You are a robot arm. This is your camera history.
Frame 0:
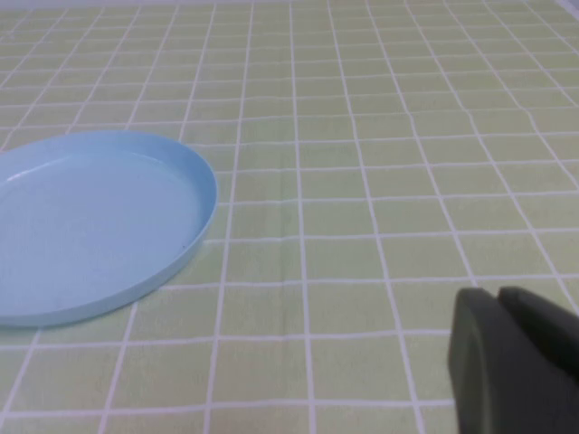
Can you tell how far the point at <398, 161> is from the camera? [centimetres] ~40.7 centimetres
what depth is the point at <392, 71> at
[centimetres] ~52.6 centimetres
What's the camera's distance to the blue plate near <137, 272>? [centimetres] ~31.7 centimetres
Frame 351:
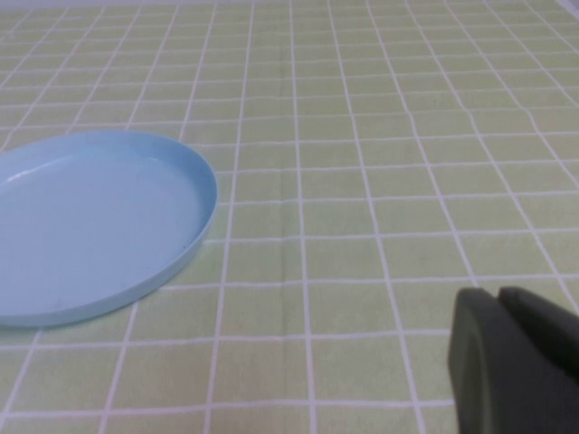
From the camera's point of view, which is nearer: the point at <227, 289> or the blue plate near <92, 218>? The point at <227, 289>
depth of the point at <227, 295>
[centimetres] ~30.4 centimetres
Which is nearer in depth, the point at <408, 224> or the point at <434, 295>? The point at <434, 295>
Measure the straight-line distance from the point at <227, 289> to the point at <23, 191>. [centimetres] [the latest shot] ~17.4 centimetres
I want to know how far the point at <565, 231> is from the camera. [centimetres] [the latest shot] ~34.5 centimetres
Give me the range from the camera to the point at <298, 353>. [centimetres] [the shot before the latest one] ~27.4 centimetres
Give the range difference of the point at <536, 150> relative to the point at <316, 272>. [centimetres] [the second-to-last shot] ~10.0 centimetres
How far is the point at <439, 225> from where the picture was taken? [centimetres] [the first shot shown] ~35.0 centimetres
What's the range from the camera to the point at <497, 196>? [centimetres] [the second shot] ~37.3 centimetres
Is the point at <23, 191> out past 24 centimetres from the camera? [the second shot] Yes
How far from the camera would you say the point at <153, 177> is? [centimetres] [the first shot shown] ~39.1 centimetres
